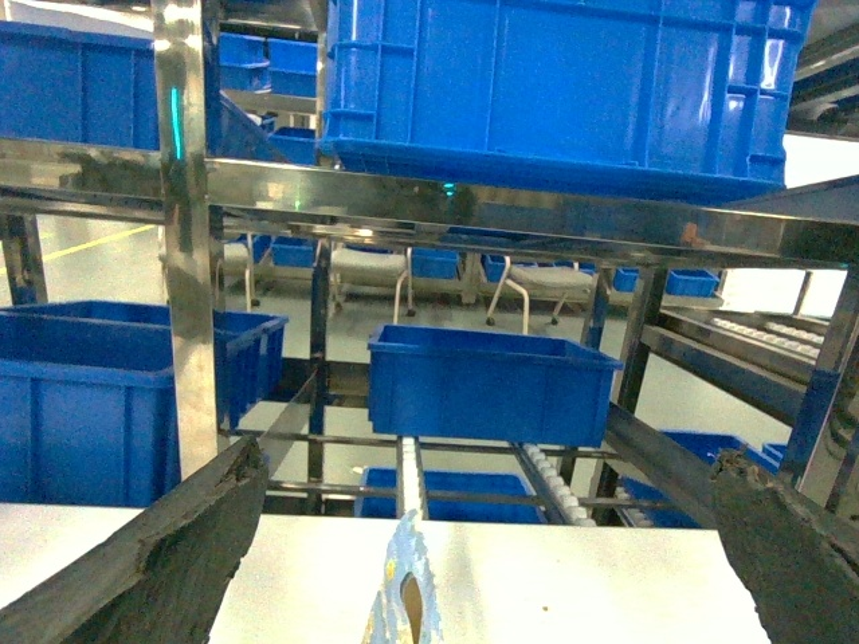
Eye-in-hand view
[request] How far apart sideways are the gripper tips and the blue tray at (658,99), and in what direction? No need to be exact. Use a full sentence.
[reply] The horizontal offset in the image from the tool tip to the blue tray at (658,99) is 0.17 m right.
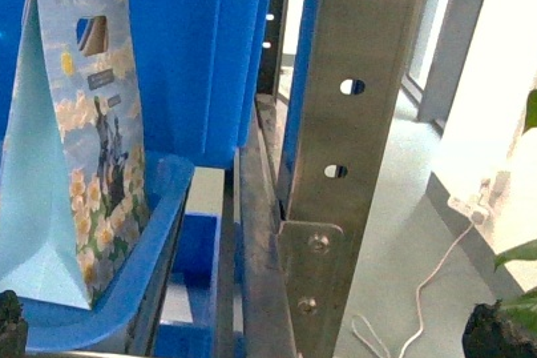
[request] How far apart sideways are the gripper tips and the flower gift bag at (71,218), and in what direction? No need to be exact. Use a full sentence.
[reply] The horizontal offset in the image from the tool tip to the flower gift bag at (71,218) is 0.07 m left.
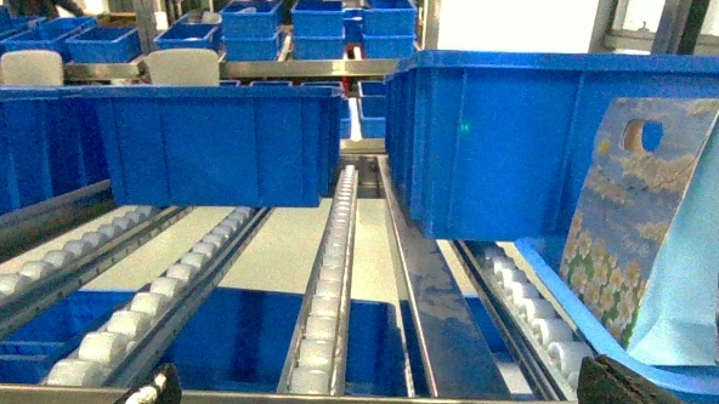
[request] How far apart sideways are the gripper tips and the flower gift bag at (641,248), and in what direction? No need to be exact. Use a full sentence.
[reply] The horizontal offset in the image from the tool tip to the flower gift bag at (641,248) is 0.16 m right.
